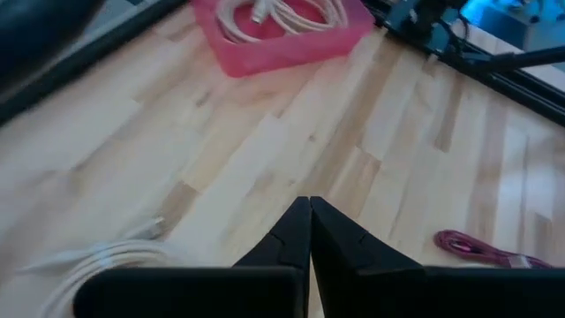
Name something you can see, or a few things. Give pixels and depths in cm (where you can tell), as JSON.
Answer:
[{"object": "pink tray", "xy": [264, 54], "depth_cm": 40.5}, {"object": "white cable", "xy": [282, 13]}]

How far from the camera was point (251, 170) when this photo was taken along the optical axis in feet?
1.17

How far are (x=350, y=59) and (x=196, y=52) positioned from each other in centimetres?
25.8

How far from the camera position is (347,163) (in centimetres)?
39.2

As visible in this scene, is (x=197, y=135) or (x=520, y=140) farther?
(x=520, y=140)

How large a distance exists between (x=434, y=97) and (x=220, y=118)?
0.37 meters

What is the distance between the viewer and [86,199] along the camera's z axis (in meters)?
0.30

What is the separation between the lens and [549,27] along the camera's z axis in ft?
8.36

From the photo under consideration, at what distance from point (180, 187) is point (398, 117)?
342 mm

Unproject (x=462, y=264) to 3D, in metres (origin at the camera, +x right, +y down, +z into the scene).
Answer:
(0.222, 0.128, 0.354)

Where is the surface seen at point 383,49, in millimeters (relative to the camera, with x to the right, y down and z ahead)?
(185, -209, 531)

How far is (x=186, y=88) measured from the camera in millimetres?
396

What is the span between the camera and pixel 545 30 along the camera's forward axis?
2514 millimetres

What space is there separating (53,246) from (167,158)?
137mm

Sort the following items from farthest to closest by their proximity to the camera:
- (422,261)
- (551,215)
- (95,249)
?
(551,215), (422,261), (95,249)

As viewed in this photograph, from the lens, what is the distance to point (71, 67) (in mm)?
360

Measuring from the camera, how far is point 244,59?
399 millimetres

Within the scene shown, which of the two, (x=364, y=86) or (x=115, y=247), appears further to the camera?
(x=364, y=86)
